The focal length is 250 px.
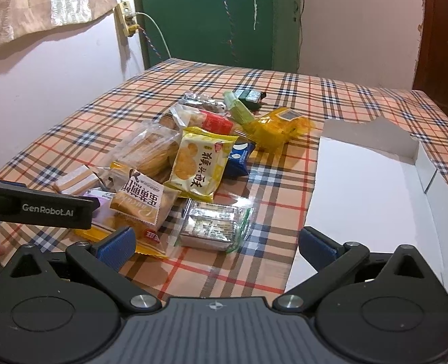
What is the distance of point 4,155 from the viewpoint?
1.755 ft

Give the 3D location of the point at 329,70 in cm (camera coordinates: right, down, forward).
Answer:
(72.2, -73.6, 145.9)

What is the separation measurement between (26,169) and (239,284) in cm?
35.7

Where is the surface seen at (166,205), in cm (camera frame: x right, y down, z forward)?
(-5.5, 2.2, 23.6)

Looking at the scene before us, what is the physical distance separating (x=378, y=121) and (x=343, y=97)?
20.1cm

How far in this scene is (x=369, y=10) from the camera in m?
1.08

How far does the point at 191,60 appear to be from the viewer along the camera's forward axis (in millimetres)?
933

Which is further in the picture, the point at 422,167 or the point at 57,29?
the point at 57,29

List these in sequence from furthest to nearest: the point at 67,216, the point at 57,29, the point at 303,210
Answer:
1. the point at 57,29
2. the point at 303,210
3. the point at 67,216

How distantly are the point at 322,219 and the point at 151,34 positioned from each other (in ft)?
3.46

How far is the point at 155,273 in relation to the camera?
199 mm

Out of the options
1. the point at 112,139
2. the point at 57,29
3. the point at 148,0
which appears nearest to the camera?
the point at 112,139

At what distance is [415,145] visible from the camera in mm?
299

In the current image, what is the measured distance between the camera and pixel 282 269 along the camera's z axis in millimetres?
200

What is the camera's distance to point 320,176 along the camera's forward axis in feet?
0.95

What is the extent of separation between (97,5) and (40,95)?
400mm

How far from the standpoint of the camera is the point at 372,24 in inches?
44.67

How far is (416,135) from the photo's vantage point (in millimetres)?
374

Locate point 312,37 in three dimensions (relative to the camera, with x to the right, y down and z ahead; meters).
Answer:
(0.575, -0.919, 1.346)

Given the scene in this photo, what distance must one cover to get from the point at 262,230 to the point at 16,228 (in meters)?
0.28

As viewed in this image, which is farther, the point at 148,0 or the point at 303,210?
the point at 148,0

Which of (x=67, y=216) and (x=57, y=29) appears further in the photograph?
(x=57, y=29)

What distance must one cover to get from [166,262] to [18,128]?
0.72 m
